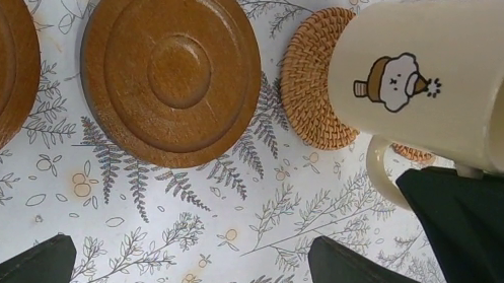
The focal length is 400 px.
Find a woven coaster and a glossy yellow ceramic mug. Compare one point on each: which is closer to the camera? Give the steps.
Woven coaster: pixel (313, 120), depth ≈ 28.1 cm
Glossy yellow ceramic mug: pixel (426, 72), depth ≈ 18.6 cm
Compare the depths: 18.6 < 28.1
Closer to the camera: glossy yellow ceramic mug
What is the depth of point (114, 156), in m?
0.221
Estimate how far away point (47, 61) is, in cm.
19.6
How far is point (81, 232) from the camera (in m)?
0.219
